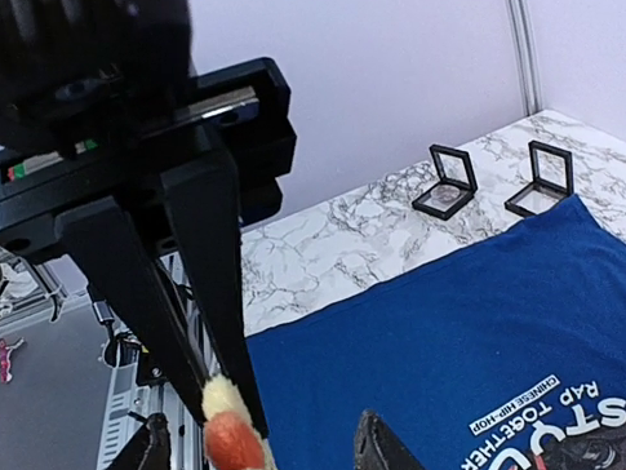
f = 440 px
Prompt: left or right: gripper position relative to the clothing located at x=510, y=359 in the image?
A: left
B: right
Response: A

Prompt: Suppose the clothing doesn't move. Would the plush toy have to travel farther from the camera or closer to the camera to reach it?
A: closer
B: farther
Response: B

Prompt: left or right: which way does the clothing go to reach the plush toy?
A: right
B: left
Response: B

